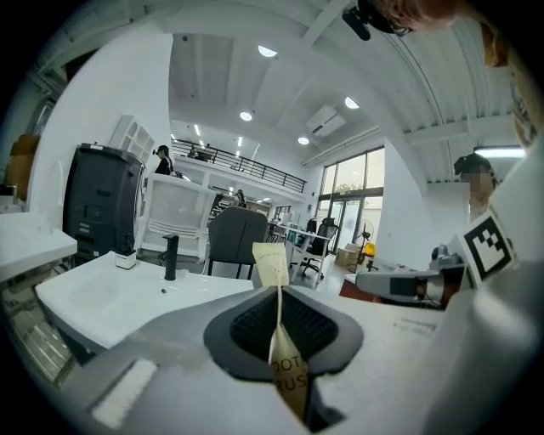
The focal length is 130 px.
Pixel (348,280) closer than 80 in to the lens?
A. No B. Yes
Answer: B
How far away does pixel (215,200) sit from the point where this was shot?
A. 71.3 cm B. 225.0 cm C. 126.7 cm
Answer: C
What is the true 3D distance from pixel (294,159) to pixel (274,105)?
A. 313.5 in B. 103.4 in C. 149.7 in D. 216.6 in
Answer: B
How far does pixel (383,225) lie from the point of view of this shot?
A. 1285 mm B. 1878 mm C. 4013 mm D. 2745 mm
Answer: D
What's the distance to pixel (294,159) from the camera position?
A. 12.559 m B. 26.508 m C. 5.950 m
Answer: C
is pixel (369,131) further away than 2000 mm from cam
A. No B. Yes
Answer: B
